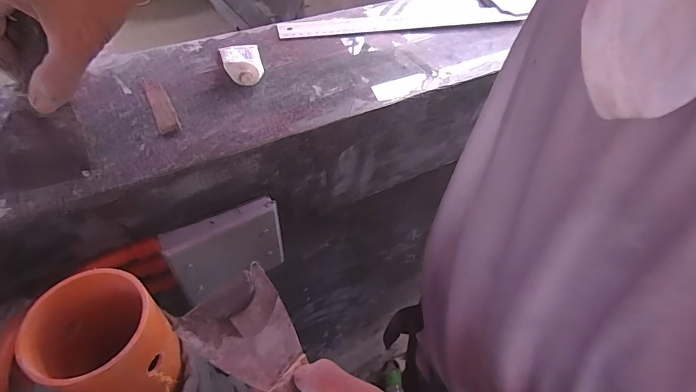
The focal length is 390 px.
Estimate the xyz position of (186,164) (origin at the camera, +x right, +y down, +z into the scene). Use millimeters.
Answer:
(-142, -28, 347)

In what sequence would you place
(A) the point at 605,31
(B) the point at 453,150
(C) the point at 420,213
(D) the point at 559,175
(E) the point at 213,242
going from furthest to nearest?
(C) the point at 420,213
(B) the point at 453,150
(E) the point at 213,242
(D) the point at 559,175
(A) the point at 605,31

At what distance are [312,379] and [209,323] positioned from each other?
8.1cm

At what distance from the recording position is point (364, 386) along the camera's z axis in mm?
246

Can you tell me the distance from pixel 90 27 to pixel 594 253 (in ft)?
1.075

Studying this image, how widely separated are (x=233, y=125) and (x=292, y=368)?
0.232 metres

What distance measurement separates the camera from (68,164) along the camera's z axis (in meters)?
0.287

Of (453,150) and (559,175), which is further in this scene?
(453,150)

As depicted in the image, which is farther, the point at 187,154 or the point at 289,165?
the point at 289,165

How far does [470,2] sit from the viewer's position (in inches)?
26.20

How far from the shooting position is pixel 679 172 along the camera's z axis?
0.159 meters

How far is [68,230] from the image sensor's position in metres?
0.328

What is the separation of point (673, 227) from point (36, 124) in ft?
1.263

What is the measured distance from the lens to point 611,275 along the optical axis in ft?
0.656

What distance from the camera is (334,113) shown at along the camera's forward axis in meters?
0.409

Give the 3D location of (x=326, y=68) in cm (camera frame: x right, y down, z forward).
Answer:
(-2.5, -15.1, 46.7)

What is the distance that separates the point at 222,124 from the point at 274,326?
20.5 centimetres

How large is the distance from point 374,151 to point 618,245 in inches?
11.86

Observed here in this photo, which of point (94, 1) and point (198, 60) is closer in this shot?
point (94, 1)

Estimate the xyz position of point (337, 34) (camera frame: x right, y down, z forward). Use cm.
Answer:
(-1.4, -21.3, 52.0)

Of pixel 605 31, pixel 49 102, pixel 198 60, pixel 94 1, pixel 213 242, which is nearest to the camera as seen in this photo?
pixel 605 31

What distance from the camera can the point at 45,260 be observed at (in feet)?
1.108

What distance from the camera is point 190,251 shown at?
1.249ft
